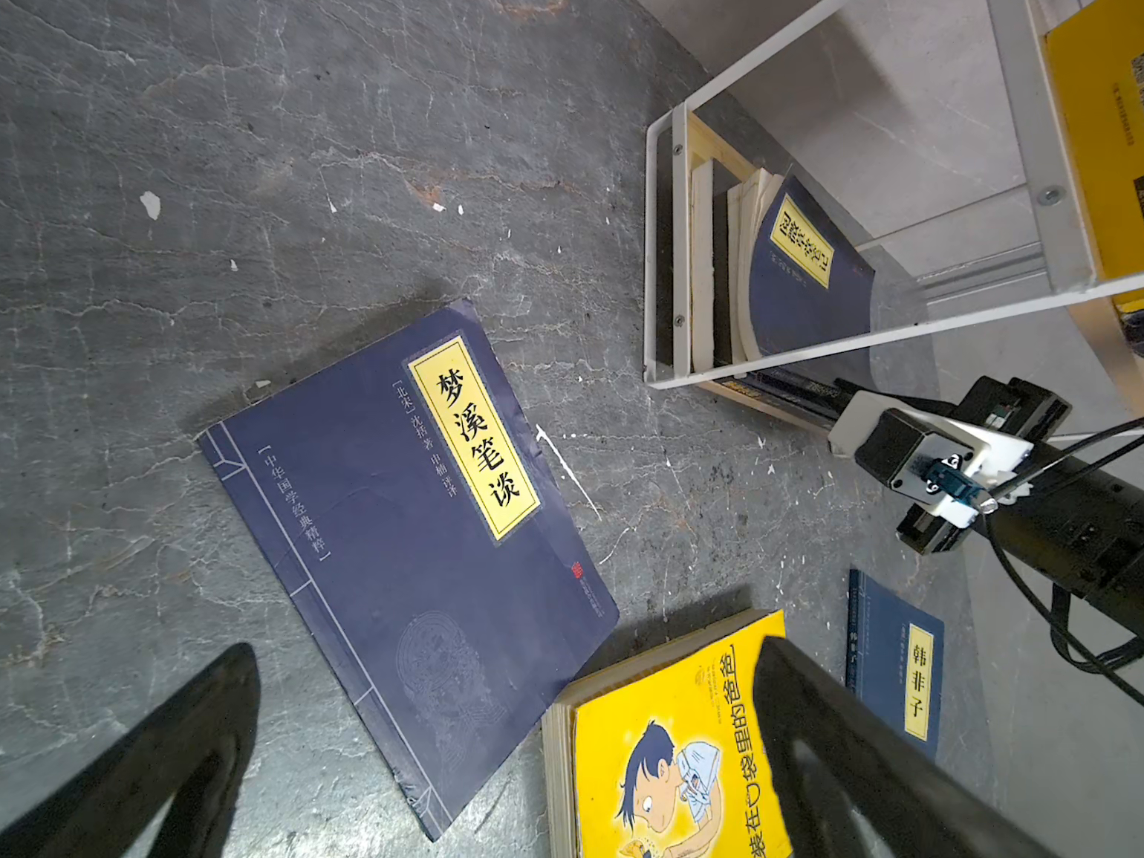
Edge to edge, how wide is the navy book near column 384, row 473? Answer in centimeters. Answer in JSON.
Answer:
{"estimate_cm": 13}
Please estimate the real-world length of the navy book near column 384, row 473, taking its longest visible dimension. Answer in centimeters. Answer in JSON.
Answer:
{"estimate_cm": 19}
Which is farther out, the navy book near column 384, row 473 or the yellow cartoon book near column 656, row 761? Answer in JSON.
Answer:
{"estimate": "yellow cartoon book"}
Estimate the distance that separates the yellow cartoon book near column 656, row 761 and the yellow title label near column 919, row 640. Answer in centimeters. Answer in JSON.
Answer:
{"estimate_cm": 39}
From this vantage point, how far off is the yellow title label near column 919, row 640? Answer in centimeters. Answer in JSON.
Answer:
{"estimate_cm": 49}
